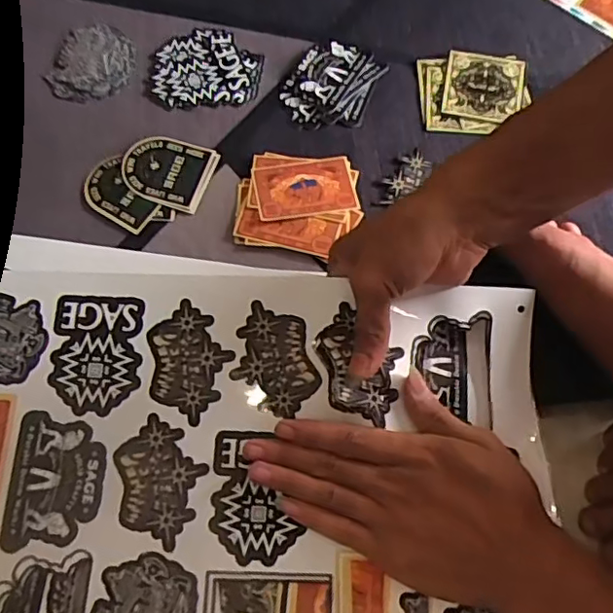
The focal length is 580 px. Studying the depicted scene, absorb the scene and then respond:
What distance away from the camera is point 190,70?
1.668 ft

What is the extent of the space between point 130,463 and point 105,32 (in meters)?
0.387

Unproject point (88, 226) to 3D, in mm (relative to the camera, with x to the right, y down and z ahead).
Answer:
(-172, -63, 456)

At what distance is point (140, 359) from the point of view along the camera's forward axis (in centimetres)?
37.5

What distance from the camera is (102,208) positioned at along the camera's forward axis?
1.505 ft

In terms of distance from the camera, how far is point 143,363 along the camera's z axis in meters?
0.375

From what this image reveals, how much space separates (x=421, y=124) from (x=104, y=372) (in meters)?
0.329

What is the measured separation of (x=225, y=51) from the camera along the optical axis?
51.6cm

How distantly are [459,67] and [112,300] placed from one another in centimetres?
35.9

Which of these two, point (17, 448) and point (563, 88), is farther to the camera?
point (17, 448)

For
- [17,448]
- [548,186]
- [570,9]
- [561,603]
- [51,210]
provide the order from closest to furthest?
[561,603] → [548,186] → [17,448] → [51,210] → [570,9]

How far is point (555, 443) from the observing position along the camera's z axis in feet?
1.327

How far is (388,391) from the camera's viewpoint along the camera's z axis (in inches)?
14.23

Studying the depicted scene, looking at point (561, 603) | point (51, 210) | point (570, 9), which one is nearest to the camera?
point (561, 603)

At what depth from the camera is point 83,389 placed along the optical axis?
0.369m

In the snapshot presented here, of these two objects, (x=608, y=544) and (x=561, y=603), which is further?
(x=608, y=544)

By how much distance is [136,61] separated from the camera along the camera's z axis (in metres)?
0.515

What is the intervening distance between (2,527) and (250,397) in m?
0.165

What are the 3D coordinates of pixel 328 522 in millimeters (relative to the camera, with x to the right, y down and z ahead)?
(13, 128, 343)

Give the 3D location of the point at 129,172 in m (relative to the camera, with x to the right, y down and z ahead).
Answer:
(-0.143, -0.109, 0.470)

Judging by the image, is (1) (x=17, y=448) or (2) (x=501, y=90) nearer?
(1) (x=17, y=448)

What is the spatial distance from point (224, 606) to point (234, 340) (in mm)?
158

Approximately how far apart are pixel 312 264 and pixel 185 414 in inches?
5.98
